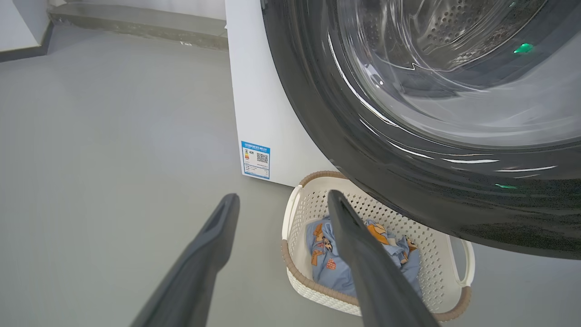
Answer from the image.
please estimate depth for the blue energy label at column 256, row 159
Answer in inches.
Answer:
19.5 inches
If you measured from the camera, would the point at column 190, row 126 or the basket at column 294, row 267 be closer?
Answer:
the basket at column 294, row 267
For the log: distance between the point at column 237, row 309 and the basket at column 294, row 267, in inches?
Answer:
6.6 inches
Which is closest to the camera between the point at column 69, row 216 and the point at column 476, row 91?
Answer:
the point at column 476, row 91
